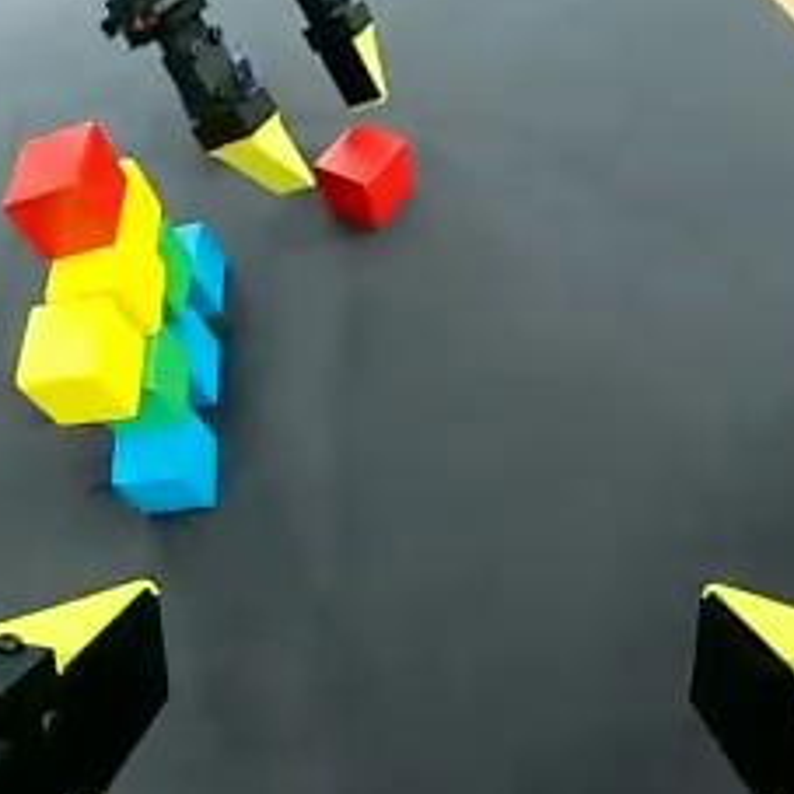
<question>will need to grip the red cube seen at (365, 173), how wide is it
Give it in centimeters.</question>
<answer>4.4 centimeters</answer>
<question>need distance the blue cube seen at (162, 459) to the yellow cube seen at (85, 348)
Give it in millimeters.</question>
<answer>59 millimeters</answer>
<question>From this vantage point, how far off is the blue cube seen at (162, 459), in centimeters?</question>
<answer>25.1 centimeters</answer>
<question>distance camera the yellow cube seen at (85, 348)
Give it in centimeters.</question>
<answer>21.0 centimeters</answer>
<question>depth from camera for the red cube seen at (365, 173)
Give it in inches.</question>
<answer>12.5 inches</answer>
